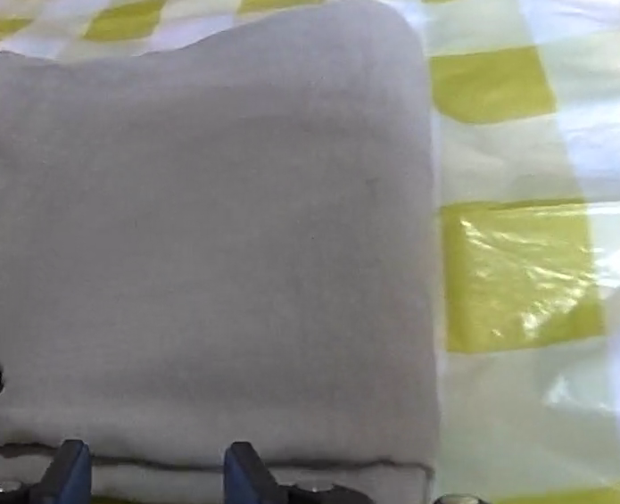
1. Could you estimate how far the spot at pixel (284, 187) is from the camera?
roughly 0.233 meters
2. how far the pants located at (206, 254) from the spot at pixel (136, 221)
roughly 0.033 meters
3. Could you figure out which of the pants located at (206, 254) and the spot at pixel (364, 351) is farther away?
the pants located at (206, 254)
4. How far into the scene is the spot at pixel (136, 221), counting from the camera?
roughly 0.231 meters
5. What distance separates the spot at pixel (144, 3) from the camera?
roughly 0.423 meters
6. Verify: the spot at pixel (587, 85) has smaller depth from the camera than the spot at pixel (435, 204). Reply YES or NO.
NO
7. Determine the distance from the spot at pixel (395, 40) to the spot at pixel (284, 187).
roughly 0.096 meters
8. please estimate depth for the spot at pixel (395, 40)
roughly 0.279 meters
